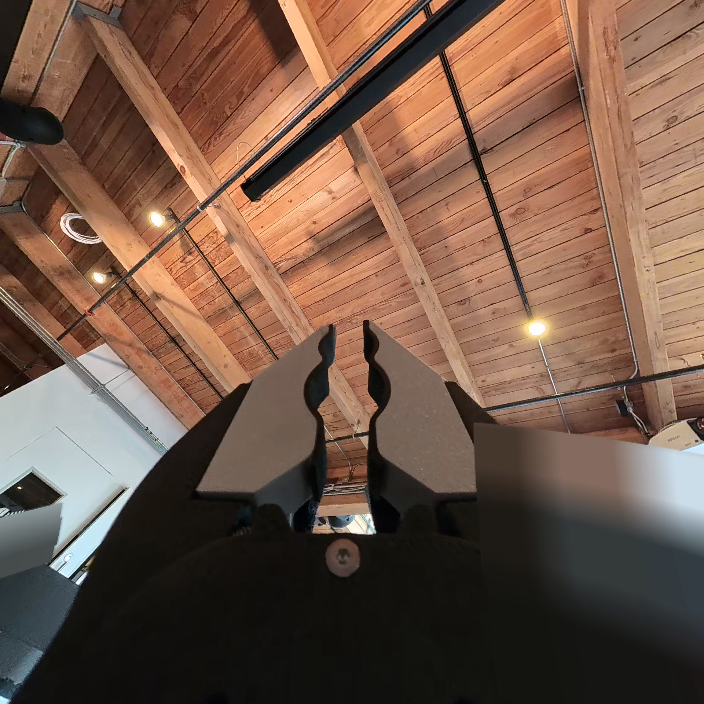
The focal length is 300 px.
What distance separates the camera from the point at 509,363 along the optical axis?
2.61 meters

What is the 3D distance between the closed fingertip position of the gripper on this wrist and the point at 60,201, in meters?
4.59

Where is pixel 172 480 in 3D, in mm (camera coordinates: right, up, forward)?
(-41, -29, 67)

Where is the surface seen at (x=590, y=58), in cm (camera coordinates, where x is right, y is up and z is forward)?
(117.5, 144.6, 145.7)

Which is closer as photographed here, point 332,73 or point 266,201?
point 332,73

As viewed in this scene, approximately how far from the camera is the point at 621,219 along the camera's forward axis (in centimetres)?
171.4

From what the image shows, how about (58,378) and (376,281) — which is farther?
(58,378)

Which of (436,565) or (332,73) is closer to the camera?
(436,565)

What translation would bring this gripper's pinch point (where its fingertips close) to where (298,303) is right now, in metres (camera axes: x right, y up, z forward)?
(-0.528, 0.471, 2.773)

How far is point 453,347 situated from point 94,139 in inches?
144.82

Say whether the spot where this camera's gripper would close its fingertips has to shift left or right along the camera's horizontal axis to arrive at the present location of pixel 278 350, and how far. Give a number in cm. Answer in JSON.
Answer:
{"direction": "left", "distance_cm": 83.1}

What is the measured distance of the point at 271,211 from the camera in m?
2.53

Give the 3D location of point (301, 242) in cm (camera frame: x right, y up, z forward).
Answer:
(-43.9, 95.7, 259.1)

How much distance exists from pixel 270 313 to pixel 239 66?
6.242 ft

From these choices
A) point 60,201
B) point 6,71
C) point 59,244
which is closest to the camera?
point 6,71

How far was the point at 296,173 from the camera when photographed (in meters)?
2.31

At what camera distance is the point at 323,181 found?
2.28 m

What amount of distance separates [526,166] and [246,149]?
2.04 metres

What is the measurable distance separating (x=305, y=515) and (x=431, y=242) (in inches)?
89.36

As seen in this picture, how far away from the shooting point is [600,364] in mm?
2391

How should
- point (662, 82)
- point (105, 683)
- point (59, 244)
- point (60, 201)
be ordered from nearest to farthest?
point (105, 683) < point (662, 82) < point (60, 201) < point (59, 244)

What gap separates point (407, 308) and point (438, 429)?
2.62m

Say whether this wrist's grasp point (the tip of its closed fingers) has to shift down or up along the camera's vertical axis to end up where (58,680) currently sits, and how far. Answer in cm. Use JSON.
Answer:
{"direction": "down", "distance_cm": 6.0}

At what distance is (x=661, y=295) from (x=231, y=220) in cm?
324.3

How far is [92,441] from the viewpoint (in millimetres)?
3755

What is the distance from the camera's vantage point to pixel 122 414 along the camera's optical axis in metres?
4.02

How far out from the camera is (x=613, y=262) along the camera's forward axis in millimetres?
2009
